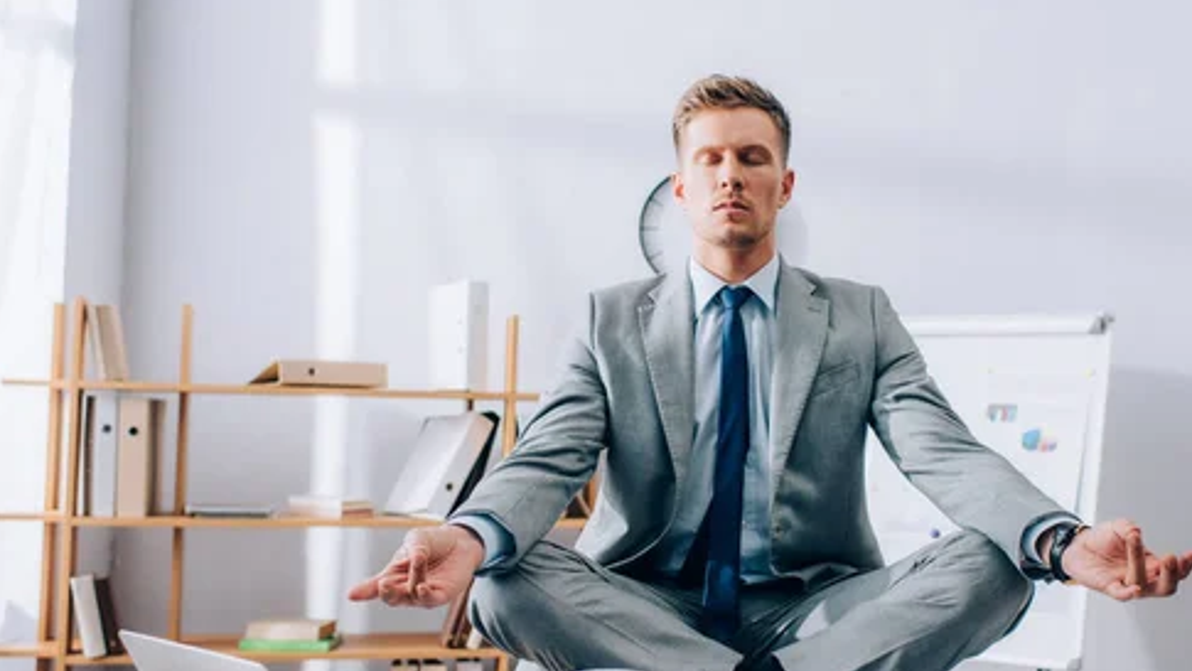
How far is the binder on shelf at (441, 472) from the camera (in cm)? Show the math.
Opposite edges: (471, 410), (419, 518)
True size ≈ 27.1 cm
Apparent size = √((471 - 419)² + (518 - 410)²) = 120 px
Focal length ≈ 1300 px
Distance from the camera = focal length × true size / apparent size = 1300 × 27.1 / 120 = 293.6 cm
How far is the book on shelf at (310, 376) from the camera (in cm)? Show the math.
Opposite edges: (258, 372), (388, 376)
True size ≈ 28.2 cm
Apparent size = √((388 - 258)² + (376 - 372)²) = 130 px
Distance from the camera = focal length × true size / apparent size = 1300 × 28.2 / 130 = 282.0 cm
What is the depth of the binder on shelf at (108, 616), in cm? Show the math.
Opposite edges: (101, 576), (115, 655)
True size ≈ 17.1 cm
Apparent size = √((115 - 101)² + (655 - 576)²) = 80 px
Distance from the camera = focal length × true size / apparent size = 1300 × 17.1 / 80 = 277.9 cm
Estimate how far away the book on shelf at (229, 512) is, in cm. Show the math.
Opposite edges: (184, 511), (275, 513)
True size ≈ 19.9 cm
Apparent size = √((275 - 184)² + (513 - 511)²) = 91 px
Distance from the camera = focal length × true size / apparent size = 1300 × 19.9 / 91 = 284.3 cm
